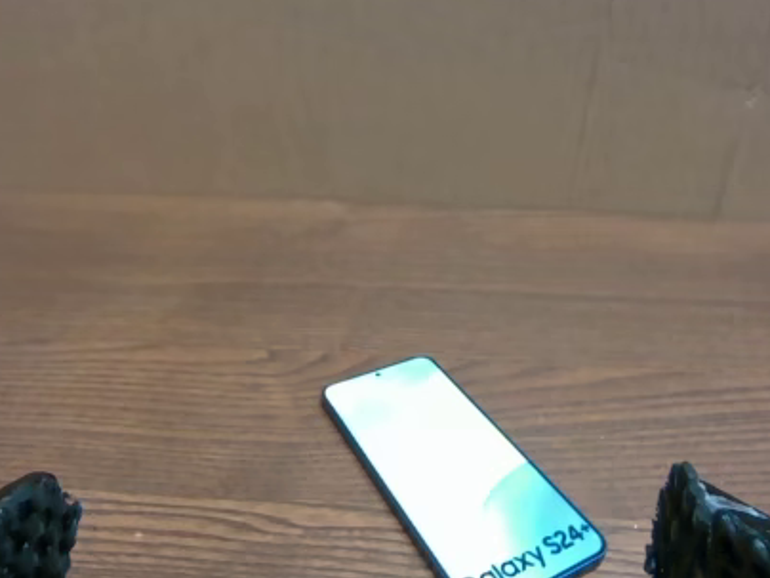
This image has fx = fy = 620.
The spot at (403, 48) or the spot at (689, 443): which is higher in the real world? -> the spot at (403, 48)
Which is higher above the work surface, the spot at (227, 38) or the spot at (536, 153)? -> the spot at (227, 38)
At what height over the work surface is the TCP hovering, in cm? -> 16.9 centimeters
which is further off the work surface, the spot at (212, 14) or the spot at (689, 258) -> the spot at (212, 14)
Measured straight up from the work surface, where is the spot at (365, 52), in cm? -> 14.1 centimeters
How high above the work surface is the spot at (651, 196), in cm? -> 1.8 centimeters
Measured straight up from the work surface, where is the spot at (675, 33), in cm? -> 16.7 centimeters
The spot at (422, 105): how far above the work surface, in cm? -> 9.6 centimeters
